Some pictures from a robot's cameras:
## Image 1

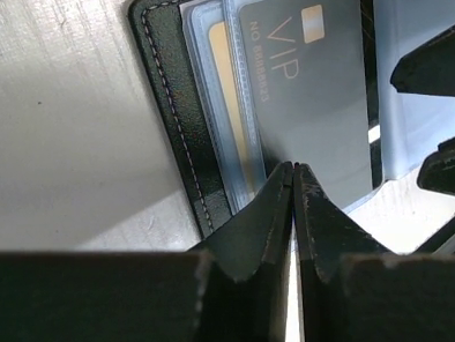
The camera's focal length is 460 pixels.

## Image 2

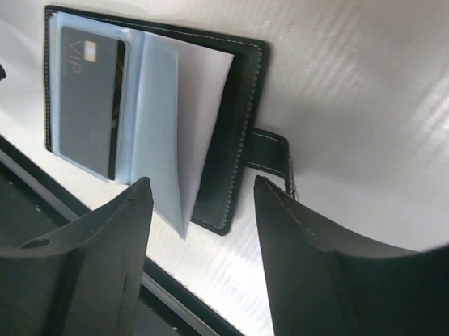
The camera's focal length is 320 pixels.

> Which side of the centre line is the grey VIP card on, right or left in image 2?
left
